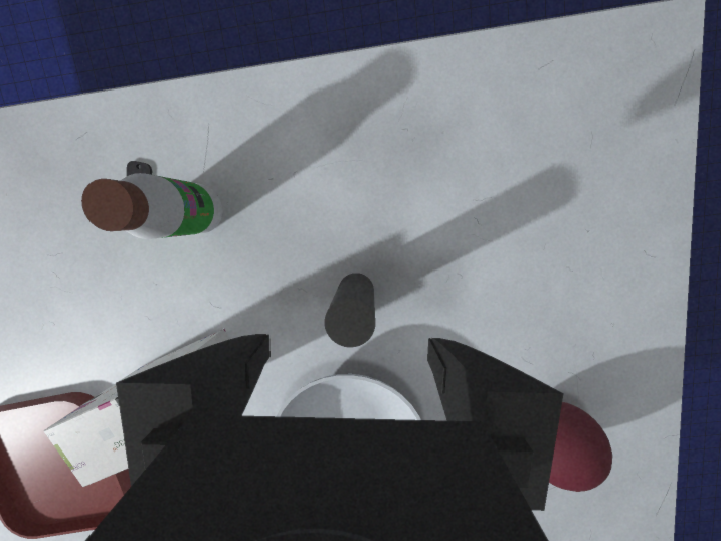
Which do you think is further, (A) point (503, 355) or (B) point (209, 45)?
(B) point (209, 45)

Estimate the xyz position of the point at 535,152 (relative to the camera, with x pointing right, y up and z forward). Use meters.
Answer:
(0.144, 0.097, 0.252)

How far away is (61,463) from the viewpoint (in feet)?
1.038

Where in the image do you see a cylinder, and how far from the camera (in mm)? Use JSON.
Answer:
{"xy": [351, 312], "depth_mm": 191}

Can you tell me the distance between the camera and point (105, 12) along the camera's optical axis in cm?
101.6

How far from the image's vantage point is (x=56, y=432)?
0.208 meters

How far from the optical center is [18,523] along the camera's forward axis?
32.4 cm

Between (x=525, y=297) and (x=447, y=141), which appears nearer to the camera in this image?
(x=447, y=141)

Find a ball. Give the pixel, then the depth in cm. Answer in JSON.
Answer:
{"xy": [579, 452], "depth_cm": 23.0}

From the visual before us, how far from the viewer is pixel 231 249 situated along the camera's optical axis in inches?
10.81

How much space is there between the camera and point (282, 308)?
0.928 ft

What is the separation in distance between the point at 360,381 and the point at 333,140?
21.3cm

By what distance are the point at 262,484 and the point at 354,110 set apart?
0.259 m

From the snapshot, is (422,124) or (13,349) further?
(13,349)

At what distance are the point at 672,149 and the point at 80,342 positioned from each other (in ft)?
1.810

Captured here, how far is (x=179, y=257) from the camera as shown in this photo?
0.277 meters

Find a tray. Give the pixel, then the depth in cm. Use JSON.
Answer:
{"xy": [43, 475], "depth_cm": 32.0}

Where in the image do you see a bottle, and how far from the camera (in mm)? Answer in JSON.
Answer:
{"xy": [152, 206], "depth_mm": 191}

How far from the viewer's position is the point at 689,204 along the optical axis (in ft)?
0.840

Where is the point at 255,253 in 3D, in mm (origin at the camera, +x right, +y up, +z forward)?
(-94, 14, 275)

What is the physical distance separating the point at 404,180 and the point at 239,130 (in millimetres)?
145
